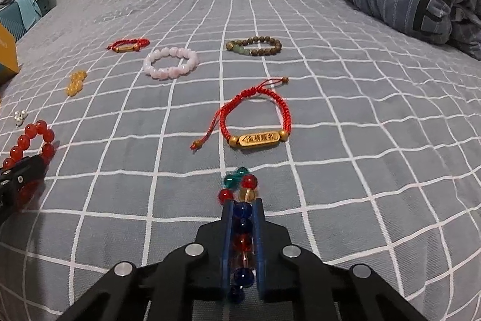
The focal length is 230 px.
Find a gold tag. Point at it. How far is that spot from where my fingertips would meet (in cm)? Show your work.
Where the fingertips would meet: pixel (247, 212), depth ≈ 12.9 cm
Gold tag: pixel (268, 137), depth ≈ 16.4 cm
Ahead = object depth - fingertip depth = 16.4 - 12.9 = 3.5 cm
Right of the fingertips ≈ 1.6 cm
Down from the fingertips ≈ -4.6 cm
Straight-line distance = sqrt(ahead^2 + right^2 + down^2) = sqrt(3.5^2 + 1.6^2 + (-4.6)^2) = 6.0 cm
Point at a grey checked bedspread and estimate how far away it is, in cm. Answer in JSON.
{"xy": [404, 167], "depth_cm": 14.8}
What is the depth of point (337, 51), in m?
0.269
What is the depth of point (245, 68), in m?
0.239
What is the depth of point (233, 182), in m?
0.140
